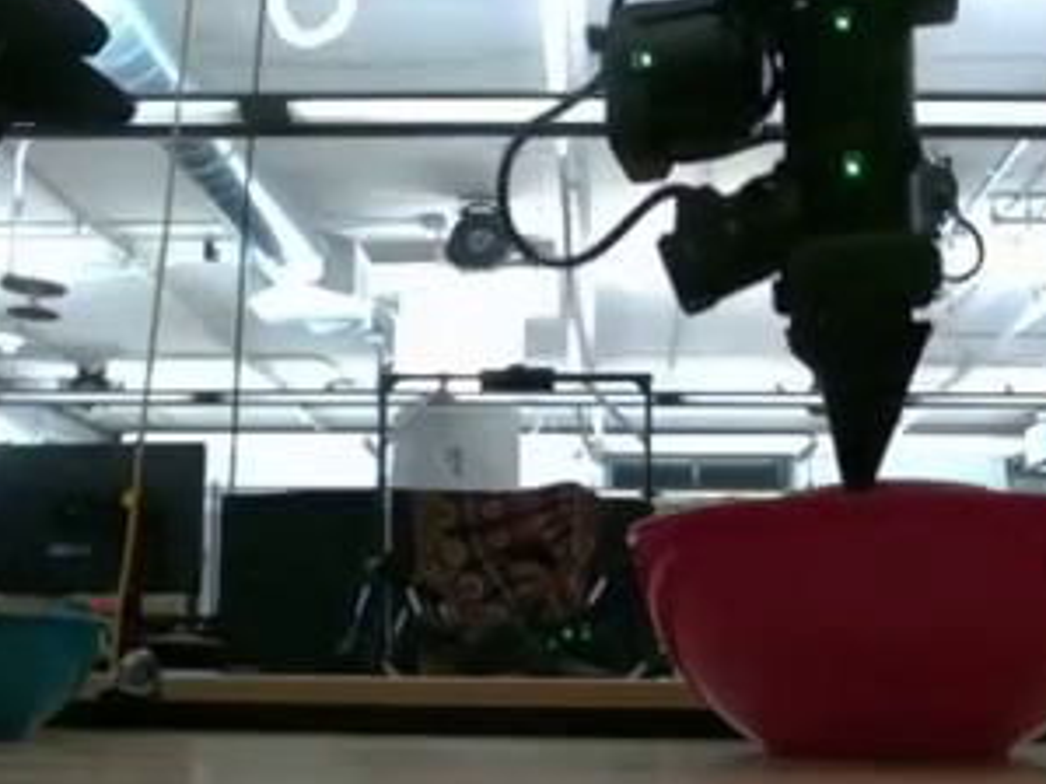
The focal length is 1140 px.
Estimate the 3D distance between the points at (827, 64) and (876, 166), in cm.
4.6
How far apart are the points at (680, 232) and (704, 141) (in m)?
0.06
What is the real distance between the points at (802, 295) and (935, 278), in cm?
4.7
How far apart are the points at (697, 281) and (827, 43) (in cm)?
10.8
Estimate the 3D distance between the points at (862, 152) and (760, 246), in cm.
5.5
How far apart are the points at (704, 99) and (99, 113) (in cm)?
24.2
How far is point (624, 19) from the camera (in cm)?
51.8
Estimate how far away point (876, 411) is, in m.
0.48
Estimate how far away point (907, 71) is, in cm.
47.9
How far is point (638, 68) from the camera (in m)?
0.49
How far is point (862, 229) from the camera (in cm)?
41.4
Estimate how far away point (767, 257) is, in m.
0.49
